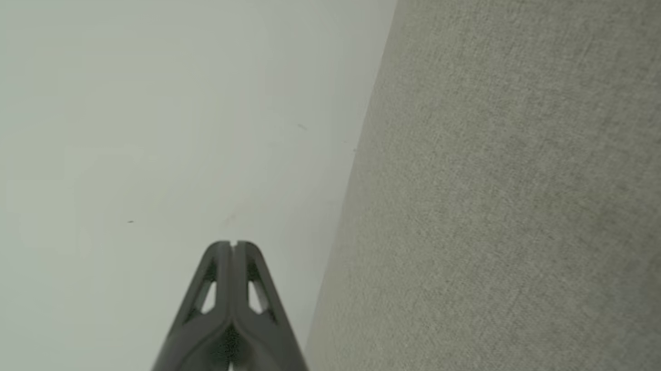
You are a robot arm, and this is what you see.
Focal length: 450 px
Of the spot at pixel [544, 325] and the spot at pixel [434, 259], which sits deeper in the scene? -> The spot at pixel [434, 259]
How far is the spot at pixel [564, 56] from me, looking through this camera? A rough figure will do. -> About 19cm
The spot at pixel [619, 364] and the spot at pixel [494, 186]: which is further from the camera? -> The spot at pixel [494, 186]
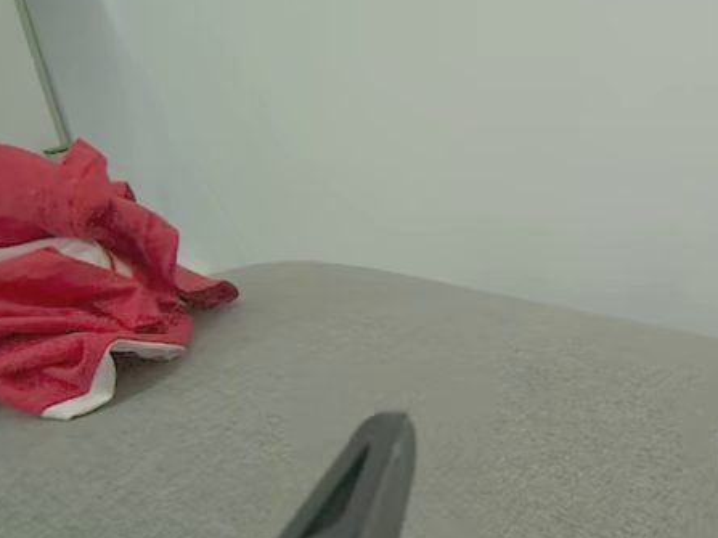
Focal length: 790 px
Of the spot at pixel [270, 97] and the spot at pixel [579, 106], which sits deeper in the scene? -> The spot at pixel [270, 97]
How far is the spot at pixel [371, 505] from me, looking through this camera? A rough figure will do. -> About 9cm
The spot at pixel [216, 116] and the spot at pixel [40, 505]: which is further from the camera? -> The spot at pixel [216, 116]
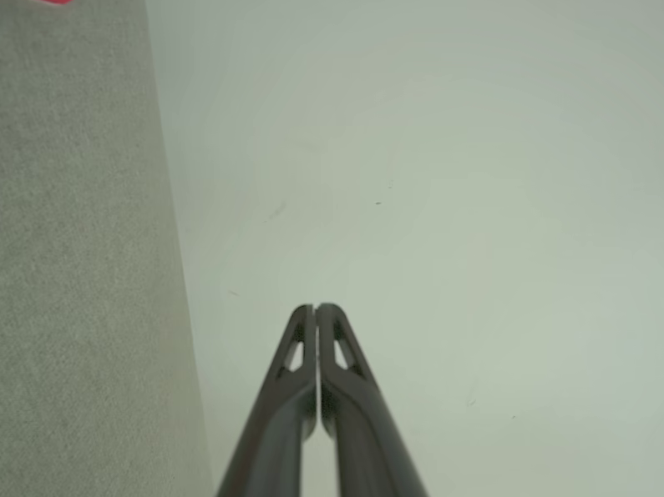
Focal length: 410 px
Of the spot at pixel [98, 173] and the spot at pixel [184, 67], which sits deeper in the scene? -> The spot at pixel [184, 67]
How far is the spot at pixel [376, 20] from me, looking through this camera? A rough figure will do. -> About 51cm
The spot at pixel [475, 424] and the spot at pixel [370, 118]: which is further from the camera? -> The spot at pixel [475, 424]
